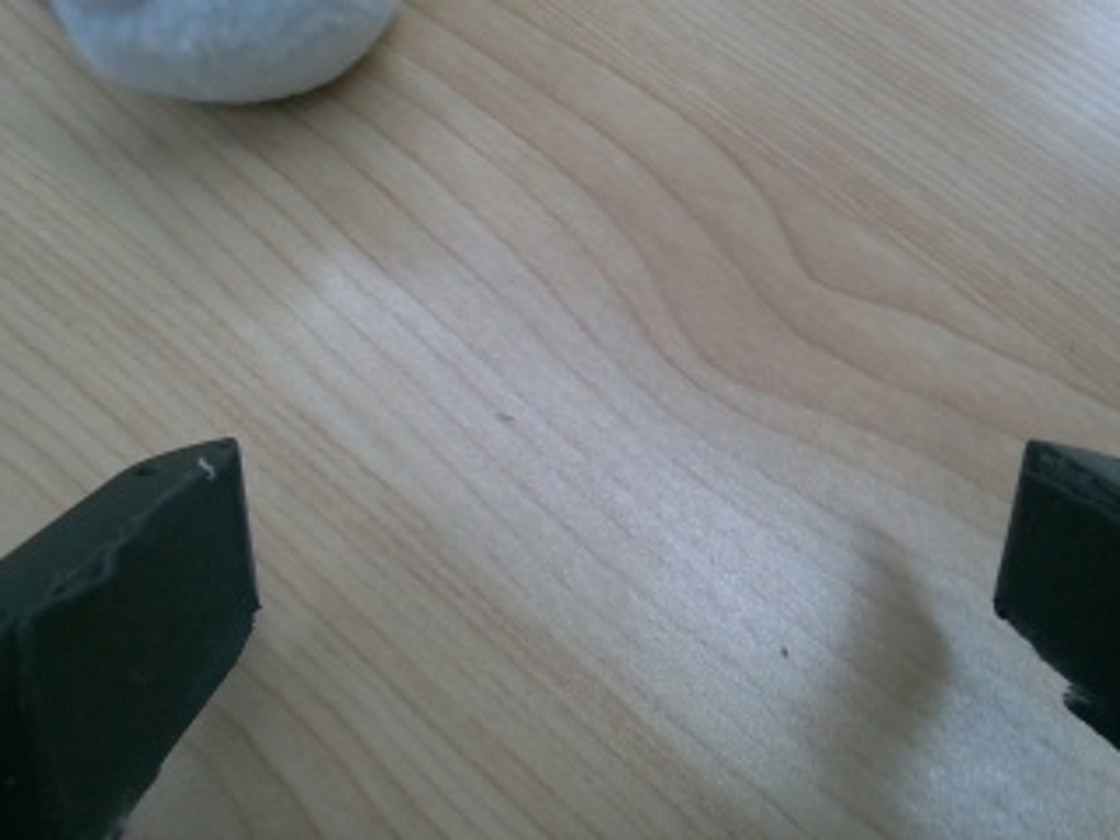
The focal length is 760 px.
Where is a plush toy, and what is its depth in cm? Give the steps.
Pixel: (204, 50)
Edges: (78, 50), (365, 50)
Span in pixels = 365 − 78 = 287 px
Real span ≈ 4.3 cm
Depth = focal length × real span ÷ span in pixels = 760 × 4.3 ÷ 287 = 11.4 cm
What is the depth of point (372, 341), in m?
0.123
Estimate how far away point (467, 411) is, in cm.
11.8
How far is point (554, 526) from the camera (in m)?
0.111
